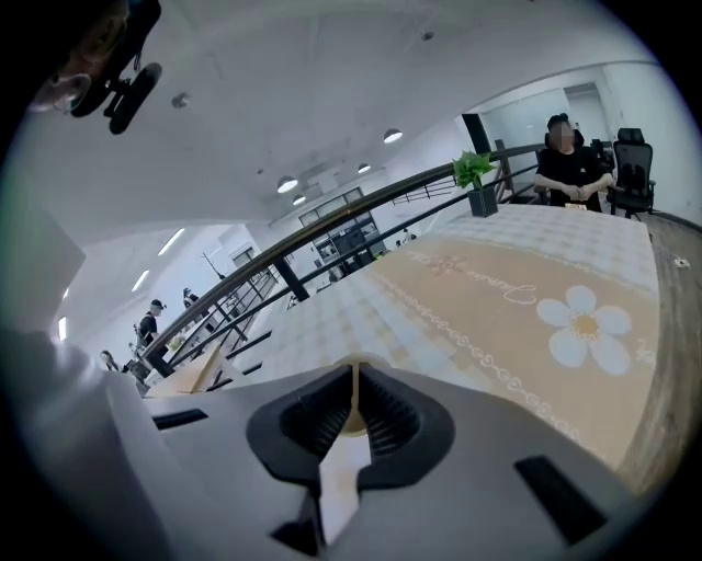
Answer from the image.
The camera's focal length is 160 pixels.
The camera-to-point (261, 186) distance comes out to 396 cm.
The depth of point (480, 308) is 26 cm.
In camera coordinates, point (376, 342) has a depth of 32 cm.
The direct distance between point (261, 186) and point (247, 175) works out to 87 cm.
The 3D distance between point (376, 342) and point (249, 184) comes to 498 cm.
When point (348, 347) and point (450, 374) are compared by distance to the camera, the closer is point (450, 374).
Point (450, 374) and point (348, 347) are 21 cm apart.
